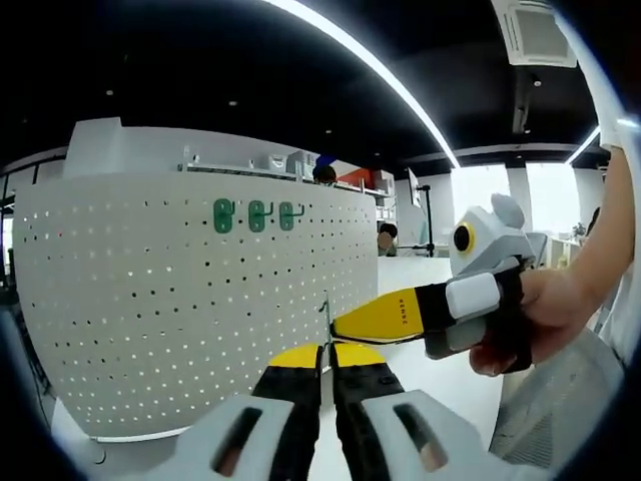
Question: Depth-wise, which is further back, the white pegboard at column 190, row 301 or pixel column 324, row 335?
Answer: pixel column 324, row 335

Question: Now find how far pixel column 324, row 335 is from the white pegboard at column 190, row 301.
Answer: roughly 25.9 centimeters

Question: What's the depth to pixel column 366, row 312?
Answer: roughly 10.7 centimeters

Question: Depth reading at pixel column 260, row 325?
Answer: roughly 29.1 centimeters

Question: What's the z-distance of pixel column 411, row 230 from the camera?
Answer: roughly 511.0 centimeters

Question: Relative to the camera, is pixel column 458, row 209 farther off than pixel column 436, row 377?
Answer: yes

